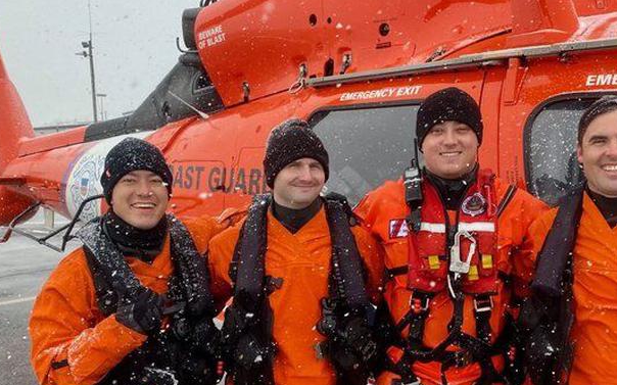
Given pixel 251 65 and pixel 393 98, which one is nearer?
pixel 393 98

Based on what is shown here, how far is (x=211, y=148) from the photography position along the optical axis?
155 inches

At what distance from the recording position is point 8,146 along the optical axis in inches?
255

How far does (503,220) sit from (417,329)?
0.47m

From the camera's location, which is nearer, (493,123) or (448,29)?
(493,123)

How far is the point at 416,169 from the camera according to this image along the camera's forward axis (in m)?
2.01

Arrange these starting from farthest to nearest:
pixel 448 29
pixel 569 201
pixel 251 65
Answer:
pixel 251 65 → pixel 448 29 → pixel 569 201

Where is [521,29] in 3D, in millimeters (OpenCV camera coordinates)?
(963, -737, 2617)

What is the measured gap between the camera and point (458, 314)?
1866 mm

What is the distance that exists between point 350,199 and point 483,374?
49.1 inches

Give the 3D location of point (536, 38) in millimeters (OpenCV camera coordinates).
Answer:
(983, -662, 2486)

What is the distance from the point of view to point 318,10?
369 centimetres

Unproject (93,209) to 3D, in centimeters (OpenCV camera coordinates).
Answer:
(-166, 14, 462)

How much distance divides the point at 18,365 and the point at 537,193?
450cm

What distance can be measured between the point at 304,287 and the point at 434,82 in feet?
4.06

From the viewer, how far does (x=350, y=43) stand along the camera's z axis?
3566mm

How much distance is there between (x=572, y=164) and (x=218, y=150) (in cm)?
232

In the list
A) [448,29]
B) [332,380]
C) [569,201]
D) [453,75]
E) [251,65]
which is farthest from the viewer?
[251,65]

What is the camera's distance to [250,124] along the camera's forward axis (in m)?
3.76

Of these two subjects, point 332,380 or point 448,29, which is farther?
point 448,29

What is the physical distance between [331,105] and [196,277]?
142 cm

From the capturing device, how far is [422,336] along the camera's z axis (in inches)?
75.9

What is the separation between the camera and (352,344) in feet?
6.32
